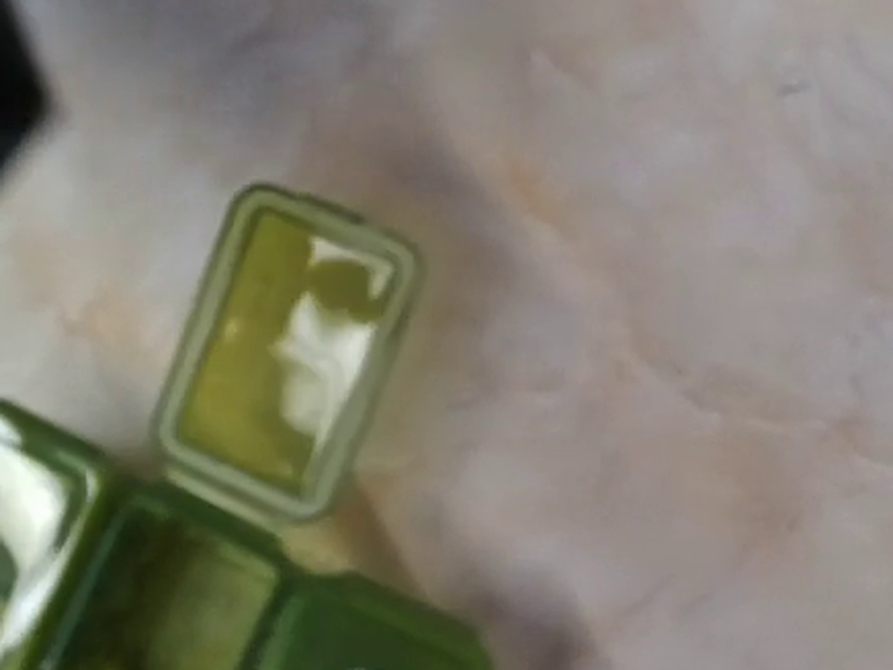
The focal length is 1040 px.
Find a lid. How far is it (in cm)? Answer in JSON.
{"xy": [306, 296], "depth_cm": 13.8}
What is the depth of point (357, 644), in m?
0.128
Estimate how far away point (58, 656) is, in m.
0.135
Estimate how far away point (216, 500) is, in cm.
14.2
